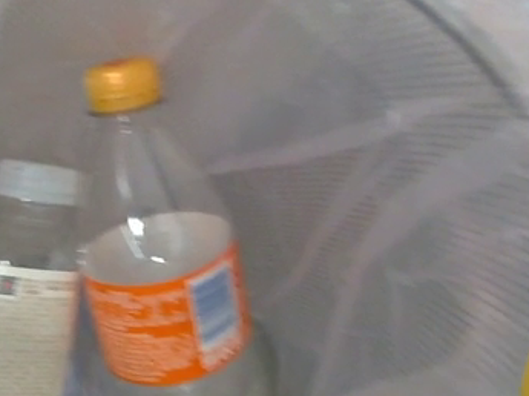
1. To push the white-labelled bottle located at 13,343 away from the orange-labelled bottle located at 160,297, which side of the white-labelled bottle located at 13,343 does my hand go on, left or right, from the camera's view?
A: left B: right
B
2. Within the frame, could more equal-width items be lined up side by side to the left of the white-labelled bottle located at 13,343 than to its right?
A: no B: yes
A
